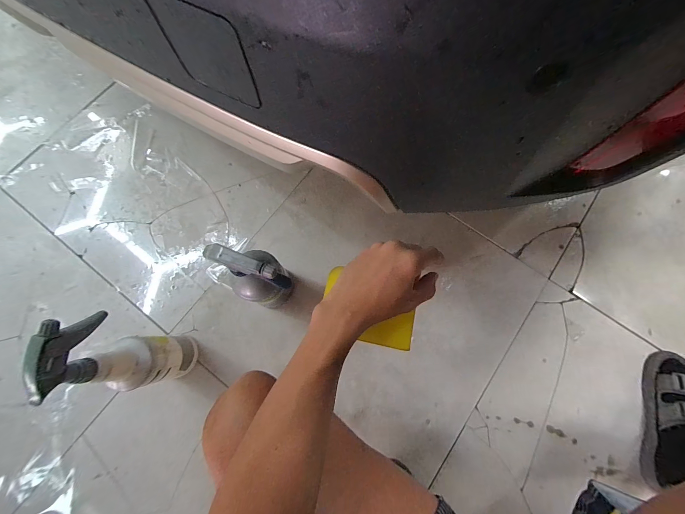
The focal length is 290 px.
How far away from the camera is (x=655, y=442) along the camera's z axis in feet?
1.84

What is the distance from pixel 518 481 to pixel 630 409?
278 millimetres

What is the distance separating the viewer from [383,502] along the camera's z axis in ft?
1.00

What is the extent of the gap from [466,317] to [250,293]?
0.46 metres

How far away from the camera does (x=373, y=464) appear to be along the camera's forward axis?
0.33 m

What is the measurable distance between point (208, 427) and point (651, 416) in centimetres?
81.5

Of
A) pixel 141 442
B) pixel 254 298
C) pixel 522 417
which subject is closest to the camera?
pixel 254 298

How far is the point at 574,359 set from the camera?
2.012ft

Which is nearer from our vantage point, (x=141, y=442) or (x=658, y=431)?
(x=658, y=431)

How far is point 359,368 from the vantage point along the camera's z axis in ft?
2.01

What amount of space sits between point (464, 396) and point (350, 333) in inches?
18.62

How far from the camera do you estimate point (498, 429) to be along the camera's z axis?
1.904ft

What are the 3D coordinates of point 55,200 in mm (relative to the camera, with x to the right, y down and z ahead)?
(-692, -135, 700)

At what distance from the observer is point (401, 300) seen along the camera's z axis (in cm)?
26.7

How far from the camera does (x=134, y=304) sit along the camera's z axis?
659mm

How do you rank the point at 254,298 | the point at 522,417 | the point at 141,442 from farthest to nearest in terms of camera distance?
the point at 141,442, the point at 522,417, the point at 254,298

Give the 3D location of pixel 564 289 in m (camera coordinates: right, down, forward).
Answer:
(0.494, 0.073, 0.648)

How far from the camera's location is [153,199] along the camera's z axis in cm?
73.3

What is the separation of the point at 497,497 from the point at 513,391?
195 mm

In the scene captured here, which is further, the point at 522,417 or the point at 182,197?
the point at 182,197

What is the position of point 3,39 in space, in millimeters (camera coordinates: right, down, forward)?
(-989, -634, 848)

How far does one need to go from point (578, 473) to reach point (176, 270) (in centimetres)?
94.1

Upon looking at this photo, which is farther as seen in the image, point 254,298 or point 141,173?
point 141,173
